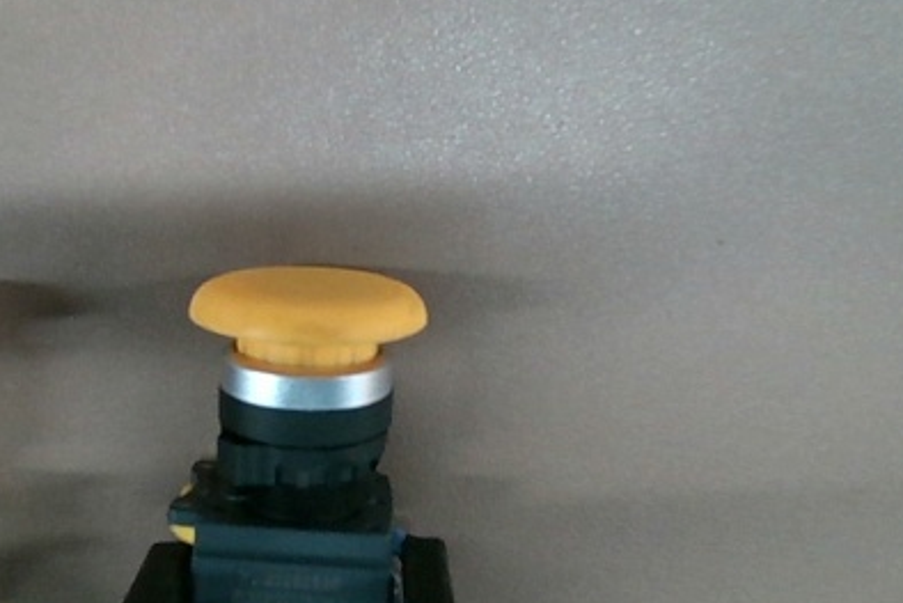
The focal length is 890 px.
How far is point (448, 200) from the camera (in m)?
0.164
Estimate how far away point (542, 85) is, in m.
0.161
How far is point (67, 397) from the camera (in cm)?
16.9
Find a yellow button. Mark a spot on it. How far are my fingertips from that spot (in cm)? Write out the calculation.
Where the fingertips would meet: pixel (295, 588), depth: about 16.4 cm
Yellow button: pixel (294, 317), depth: about 13.7 cm
Ahead = object depth - fingertip depth = 13.7 - 16.4 = -2.7 cm
Right of the fingertips: about 0.2 cm
Down from the fingertips: about -5.2 cm
Straight-line distance = sqrt(ahead^2 + right^2 + down^2) = sqrt((-2.7)^2 + 0.2^2 + (-5.2)^2) = 5.9 cm
